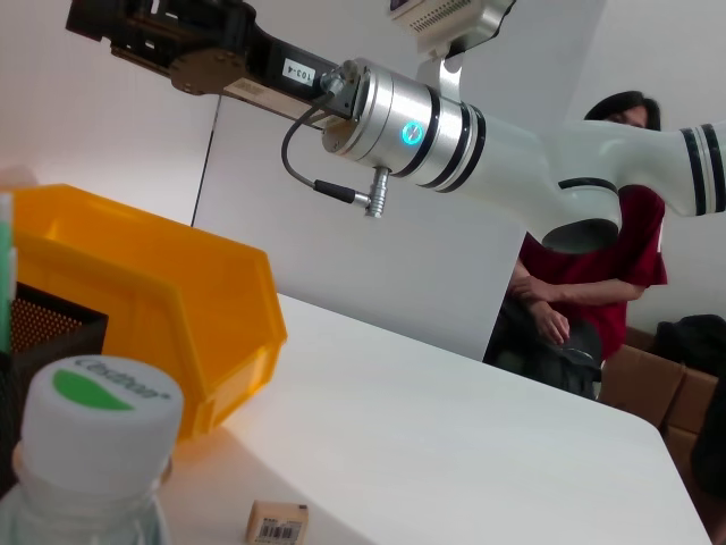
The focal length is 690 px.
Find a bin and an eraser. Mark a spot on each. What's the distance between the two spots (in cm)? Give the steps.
Bin: pixel (171, 308), depth ≈ 41.2 cm
Eraser: pixel (278, 523), depth ≈ 39.3 cm
Difference across the image ≈ 13.8 cm
Depth difference = 41.2 − 39.3 = 1.9 cm
Distance = √(difference across the image² + depth difference²) = √(13.8² + 1.9²) = 13.9 cm
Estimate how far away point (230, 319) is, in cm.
54.7
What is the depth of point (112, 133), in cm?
65.8
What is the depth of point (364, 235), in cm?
85.7
